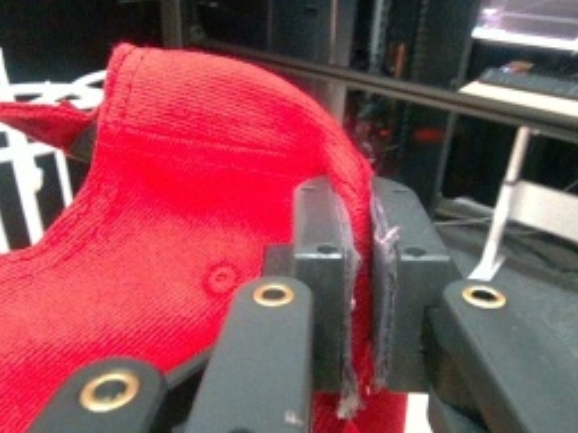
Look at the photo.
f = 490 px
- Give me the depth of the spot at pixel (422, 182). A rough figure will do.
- 1.9 meters
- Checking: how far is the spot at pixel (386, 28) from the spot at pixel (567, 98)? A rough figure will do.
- 1.0 meters
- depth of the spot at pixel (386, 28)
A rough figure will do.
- 2.1 meters
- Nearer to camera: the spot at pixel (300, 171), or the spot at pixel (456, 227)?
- The spot at pixel (300, 171)
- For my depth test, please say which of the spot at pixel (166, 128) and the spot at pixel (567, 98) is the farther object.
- The spot at pixel (567, 98)
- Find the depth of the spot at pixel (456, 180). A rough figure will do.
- 2.2 meters
